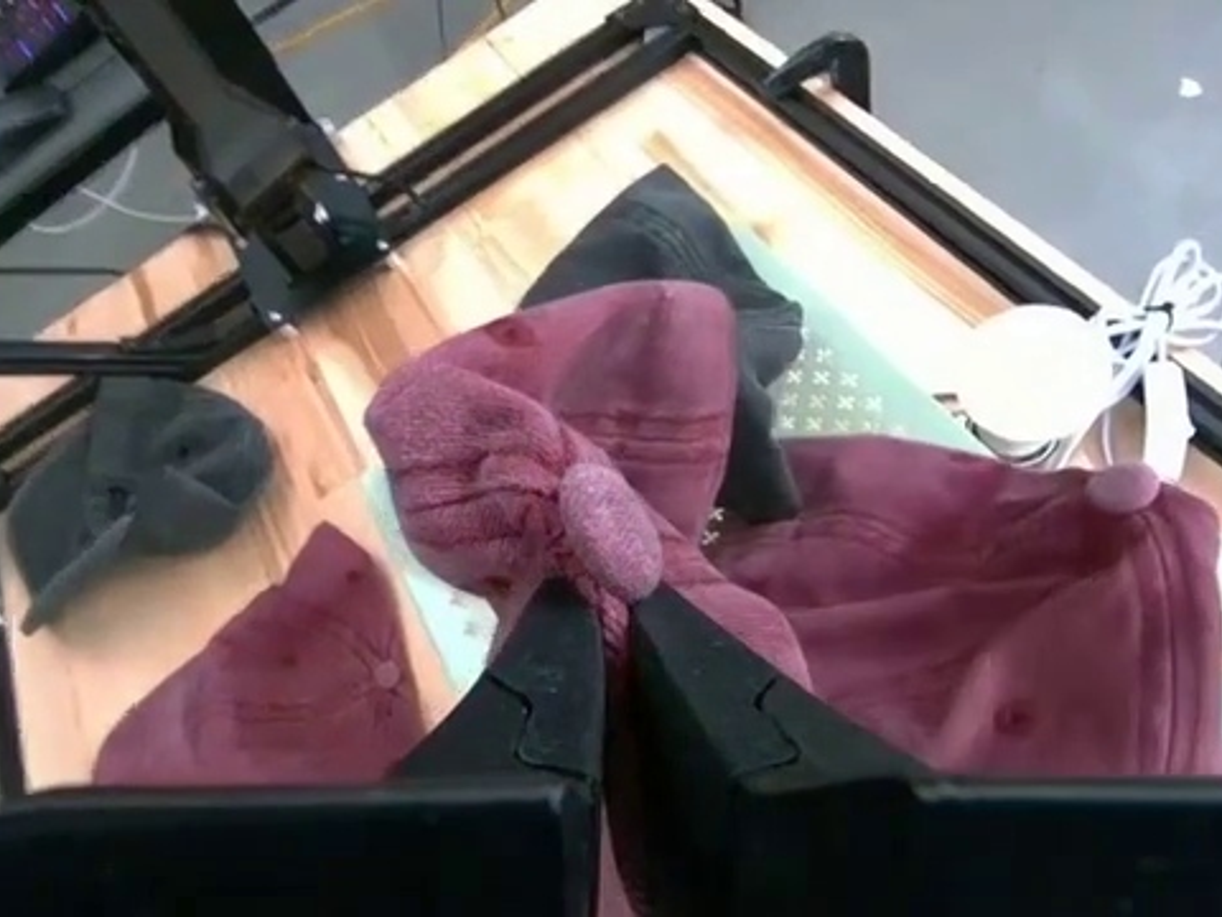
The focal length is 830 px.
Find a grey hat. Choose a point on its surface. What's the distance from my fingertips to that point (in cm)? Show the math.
Where the fingertips would meet: at (618, 598), depth: about 10.9 cm
Grey hat: at (156, 510), depth: about 56.5 cm
Forward = object depth - fingertip depth = 56.5 - 10.9 = 45.6 cm
Right of the fingertips: about -27.3 cm
Down from the fingertips: about 1.8 cm
Distance = sqrt(forward^2 + right^2 + down^2) = sqrt(45.6^2 + (-27.3)^2 + 1.8^2) = 53.2 cm
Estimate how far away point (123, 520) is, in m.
0.563
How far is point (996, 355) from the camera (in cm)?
34.9
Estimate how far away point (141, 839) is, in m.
0.035
